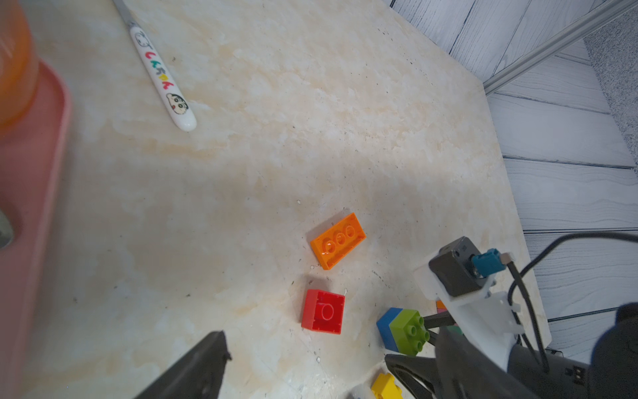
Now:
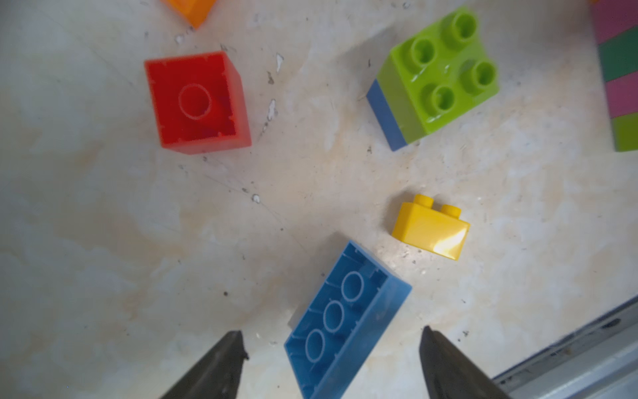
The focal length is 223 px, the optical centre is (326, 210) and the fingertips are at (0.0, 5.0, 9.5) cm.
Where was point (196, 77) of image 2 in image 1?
[331, 302]
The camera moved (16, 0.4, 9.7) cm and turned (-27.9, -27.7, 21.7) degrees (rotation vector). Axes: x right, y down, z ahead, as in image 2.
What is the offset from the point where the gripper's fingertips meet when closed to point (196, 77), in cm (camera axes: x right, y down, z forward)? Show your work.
Same point in image 1: (331, 302)
Lens distortion: small
Without the rotation = (331, 302) rotated by (27.9, 27.7, -21.7) degrees = (462, 163)
Disparity in x = 462 − 196 = 266 px
Pixels from centre = 462 − 326 = 136 px
Depth = (focal length × move right − pixels from centre × move ahead) ÷ disparity = (223 × 16 − 136 × 9.7) ÷ 266 = (3568 − 1319.2) ÷ 266 = 2248.8 ÷ 266 = 8.5 cm
Right of the camera ≈ -4.9 cm
Down from the camera ≈ -4.7 cm
From the fingertips = (right, down, depth) − fingertips = (-4.9, -4.7, 8.5) − (0.0, 5.0, 9.5) = (-4.9, -9.7, -1.0) cm
Would closing now pinch that exact spot? no
